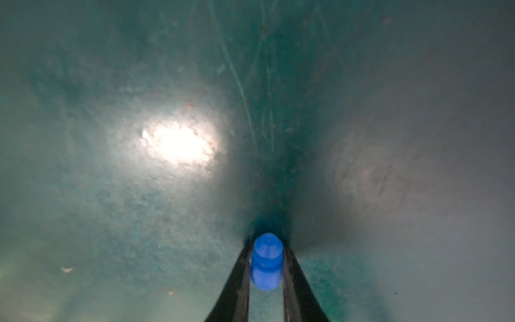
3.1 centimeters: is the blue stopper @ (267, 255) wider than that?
no
